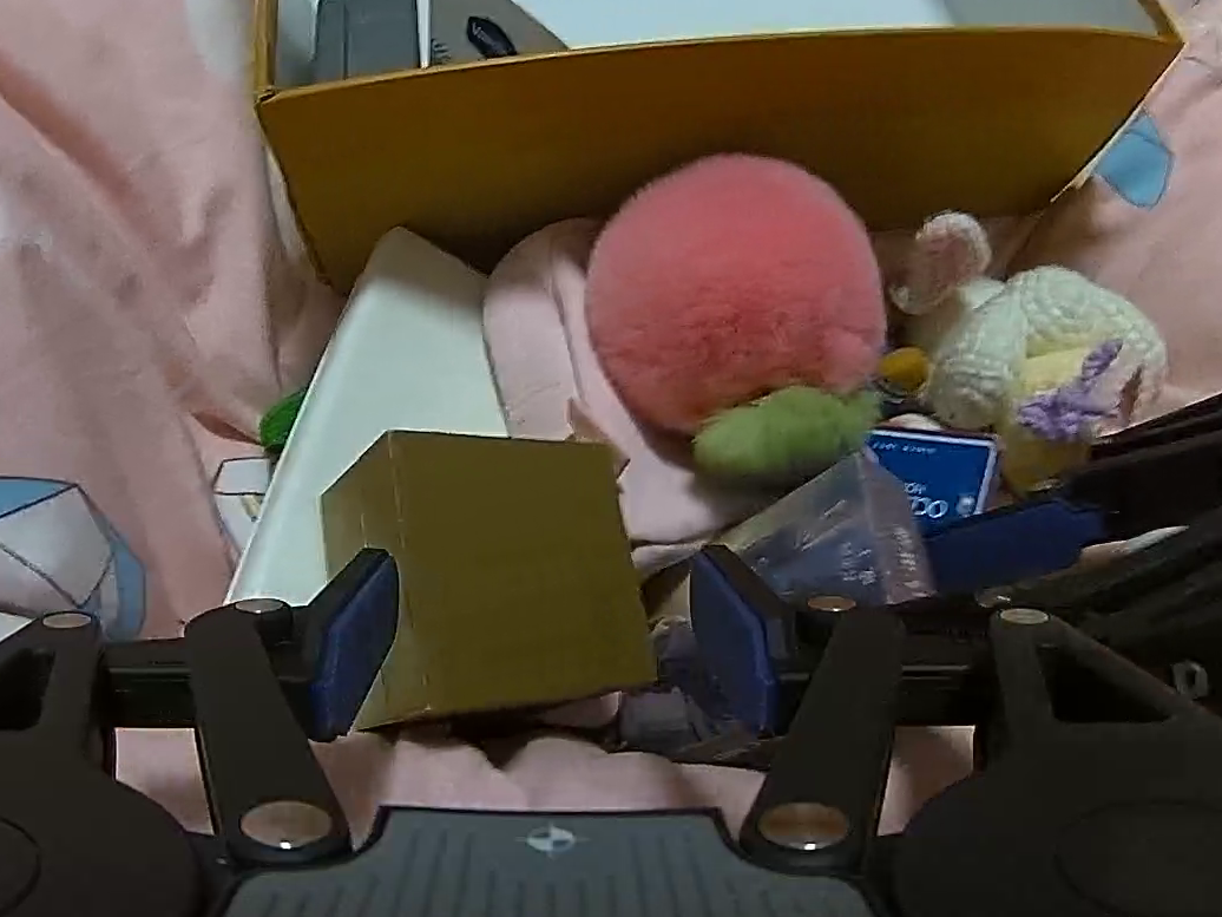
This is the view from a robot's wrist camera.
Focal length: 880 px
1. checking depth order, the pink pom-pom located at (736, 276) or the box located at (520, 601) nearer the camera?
The box.
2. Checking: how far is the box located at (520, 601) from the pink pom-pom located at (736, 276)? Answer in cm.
10 centimetres.
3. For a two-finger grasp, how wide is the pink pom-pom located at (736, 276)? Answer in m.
0.08 metres.
